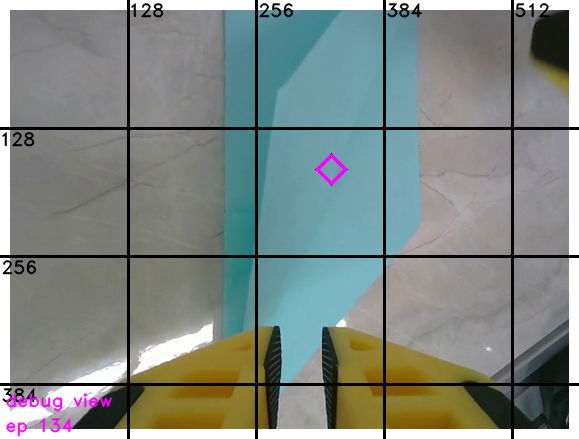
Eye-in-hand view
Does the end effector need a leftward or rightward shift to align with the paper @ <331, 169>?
right
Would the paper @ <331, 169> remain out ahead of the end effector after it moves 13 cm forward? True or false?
false
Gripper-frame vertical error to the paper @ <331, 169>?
up by 1.7 cm
